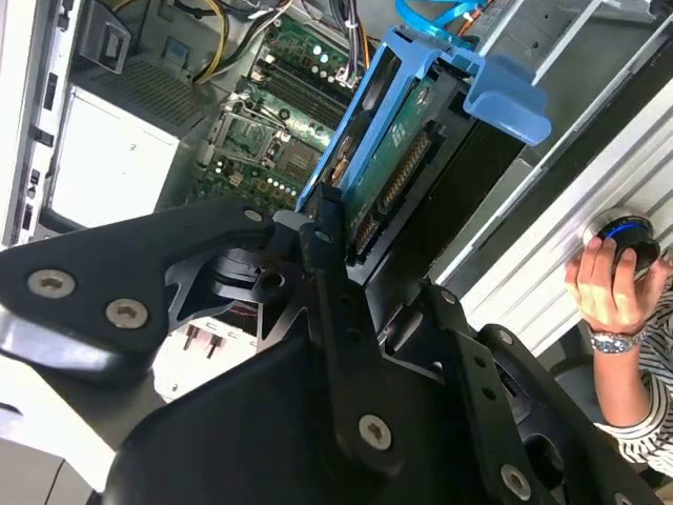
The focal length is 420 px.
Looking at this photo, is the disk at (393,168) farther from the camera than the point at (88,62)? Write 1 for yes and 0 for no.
0
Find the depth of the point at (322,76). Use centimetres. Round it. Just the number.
40
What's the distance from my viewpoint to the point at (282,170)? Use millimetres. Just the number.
464
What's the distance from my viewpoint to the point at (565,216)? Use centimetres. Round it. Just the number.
50
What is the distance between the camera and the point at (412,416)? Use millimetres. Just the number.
78
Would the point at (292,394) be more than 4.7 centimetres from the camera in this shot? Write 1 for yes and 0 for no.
1
